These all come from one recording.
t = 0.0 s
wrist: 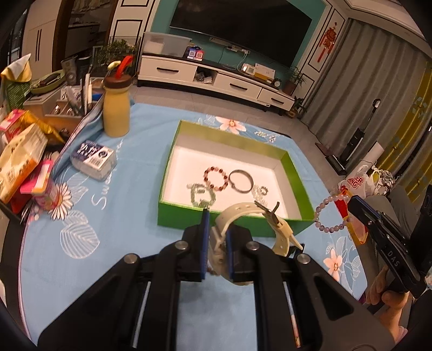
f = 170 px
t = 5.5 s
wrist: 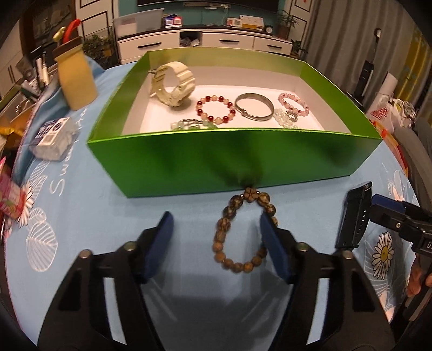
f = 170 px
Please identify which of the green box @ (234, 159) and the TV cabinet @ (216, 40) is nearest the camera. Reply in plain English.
Of the TV cabinet @ (216, 40) and the green box @ (234, 159), the one nearer the lens is the green box.
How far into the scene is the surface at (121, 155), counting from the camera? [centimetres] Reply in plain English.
The surface at (121, 155) appears at a camera distance of 9.1 centimetres.
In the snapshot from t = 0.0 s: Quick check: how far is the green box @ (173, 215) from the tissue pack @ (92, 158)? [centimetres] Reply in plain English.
The distance separating the green box @ (173, 215) and the tissue pack @ (92, 158) is roughly 18.7 centimetres.
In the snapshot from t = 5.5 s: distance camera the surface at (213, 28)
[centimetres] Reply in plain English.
The surface at (213, 28) appears at a camera distance of 123.8 centimetres.
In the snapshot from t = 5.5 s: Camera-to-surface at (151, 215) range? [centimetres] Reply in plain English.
From where the picture was taken, the surface at (151, 215) is about 13.2 centimetres away.
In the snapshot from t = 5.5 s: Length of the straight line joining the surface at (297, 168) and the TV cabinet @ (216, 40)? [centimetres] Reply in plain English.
The surface at (297, 168) and the TV cabinet @ (216, 40) sit about 184.5 centimetres from each other.
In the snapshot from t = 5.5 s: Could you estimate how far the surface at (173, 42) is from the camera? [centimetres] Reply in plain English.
Measured from the camera, the surface at (173, 42) is 123.1 centimetres away.
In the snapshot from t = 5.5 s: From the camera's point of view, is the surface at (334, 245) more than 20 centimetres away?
no
